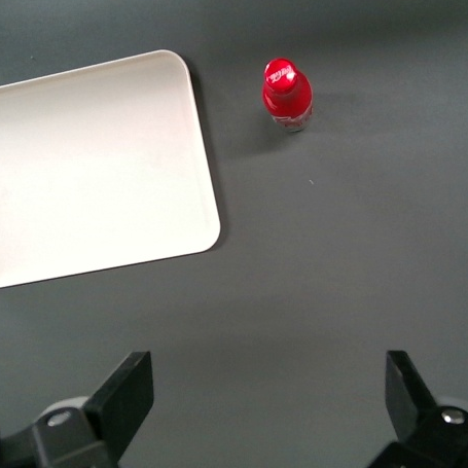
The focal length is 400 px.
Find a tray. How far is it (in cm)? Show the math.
Position in the image: (82, 170)
Opposite edges: (55, 74), (94, 270)
Apparent span = √((94 − 55)² + (270 − 74)²) = 200 px
Physical span ≈ 27.0 cm
Depth = focal length × physical span ÷ apparent span = 400 × 27.0 ÷ 200 = 54.0 cm
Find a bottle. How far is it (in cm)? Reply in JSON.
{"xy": [286, 90], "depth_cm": 35.6}
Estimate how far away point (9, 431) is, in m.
0.586
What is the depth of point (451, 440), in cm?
8.5
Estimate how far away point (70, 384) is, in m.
0.573
